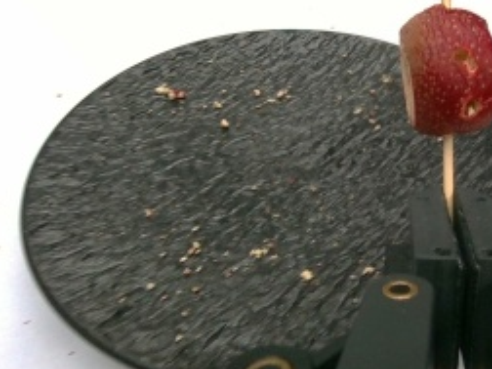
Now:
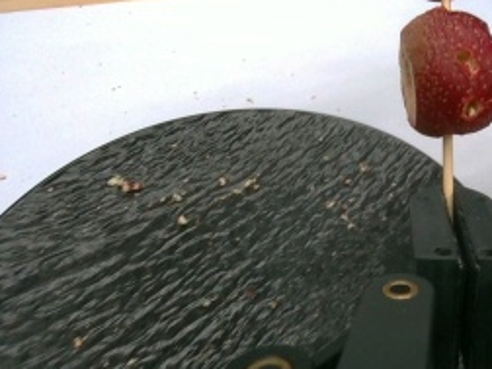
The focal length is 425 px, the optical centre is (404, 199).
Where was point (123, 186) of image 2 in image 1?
[170, 94]
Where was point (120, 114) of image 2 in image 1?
[154, 43]
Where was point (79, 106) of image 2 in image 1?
[116, 37]
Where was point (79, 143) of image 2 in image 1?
[121, 67]
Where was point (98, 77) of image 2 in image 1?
[130, 12]
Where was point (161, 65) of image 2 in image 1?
[186, 1]
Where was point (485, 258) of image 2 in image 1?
on the gripper
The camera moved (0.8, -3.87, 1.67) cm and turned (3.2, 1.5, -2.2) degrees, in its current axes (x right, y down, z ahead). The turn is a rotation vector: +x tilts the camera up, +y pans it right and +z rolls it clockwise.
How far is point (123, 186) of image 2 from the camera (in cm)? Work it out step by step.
Match in image 1: (170, 94)
Lens distortion: small
Corrected for the turn = (170, 94) rotated by (-3.2, -1.5, 2.2) degrees = (162, 108)
Disparity in y = 108 - 186 = -78 px
Pixels from centre = 108 - 199 = -91 px
Depth = (focal length * move down - pixels from centre * move ahead) / disparity = (425 * (-3.87) - (-91) * 1.67) / (-78) = (-1644.75 - (-151.97)) / (-78) = -1492.78 / (-78) = 19.1 cm
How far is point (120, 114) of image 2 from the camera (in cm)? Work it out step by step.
Match in image 1: (154, 43)
Lens distortion: small
Corrected for the turn = (154, 43) rotated by (-3.2, -1.5, 2.2) degrees = (150, 58)
Disparity in y = 58 - 114 = -56 px
Pixels from centre = 58 - 199 = -141 px
Depth = (focal length * move down - pixels from centre * move ahead) / disparity = (425 * (-3.87) - (-141) * 1.67) / (-56) = (-1644.75 - (-235.47)) / (-56) = -1409.28 / (-56) = 25.2 cm
